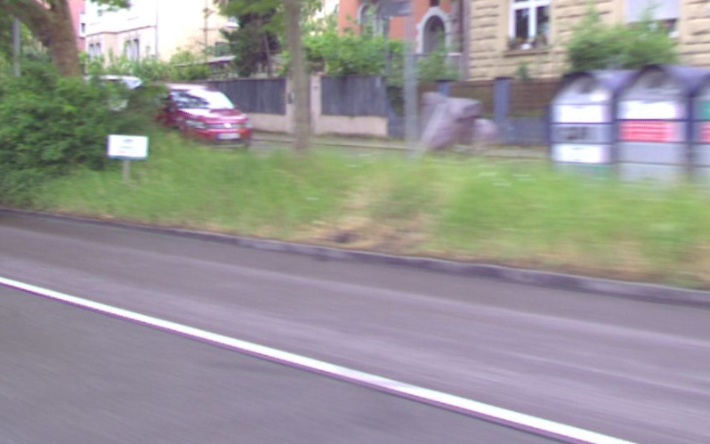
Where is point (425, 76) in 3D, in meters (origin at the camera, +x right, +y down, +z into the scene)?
(2.07, -4.10, 25.46)

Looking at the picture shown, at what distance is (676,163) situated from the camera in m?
9.33

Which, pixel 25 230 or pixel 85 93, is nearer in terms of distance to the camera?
pixel 25 230

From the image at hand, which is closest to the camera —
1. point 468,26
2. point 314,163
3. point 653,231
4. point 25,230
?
point 653,231

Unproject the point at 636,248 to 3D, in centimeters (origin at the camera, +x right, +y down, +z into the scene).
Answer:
(252, 24, 779)

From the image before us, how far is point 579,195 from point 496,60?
18.6 meters

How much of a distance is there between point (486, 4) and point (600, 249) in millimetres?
20259

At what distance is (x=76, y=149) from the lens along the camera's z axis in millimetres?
17459

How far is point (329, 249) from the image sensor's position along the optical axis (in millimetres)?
10304

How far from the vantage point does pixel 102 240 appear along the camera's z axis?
1322cm

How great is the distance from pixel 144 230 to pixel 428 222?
5.41 m

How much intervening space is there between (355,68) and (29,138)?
12.6 m

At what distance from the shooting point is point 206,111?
21.0m

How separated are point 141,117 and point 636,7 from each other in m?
12.9

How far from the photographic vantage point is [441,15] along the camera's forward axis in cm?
3333

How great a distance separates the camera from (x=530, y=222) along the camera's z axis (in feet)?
29.1

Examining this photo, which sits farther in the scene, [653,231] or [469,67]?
[469,67]

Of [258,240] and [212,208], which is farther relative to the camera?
[212,208]

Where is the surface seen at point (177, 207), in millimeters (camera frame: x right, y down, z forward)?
(-2626, -229, 13844)

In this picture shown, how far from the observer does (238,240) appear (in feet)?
38.8

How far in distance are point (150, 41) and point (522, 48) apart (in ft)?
99.3

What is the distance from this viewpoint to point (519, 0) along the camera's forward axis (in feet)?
87.0

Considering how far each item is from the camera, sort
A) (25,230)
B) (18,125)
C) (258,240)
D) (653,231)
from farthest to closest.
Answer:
(18,125)
(25,230)
(258,240)
(653,231)
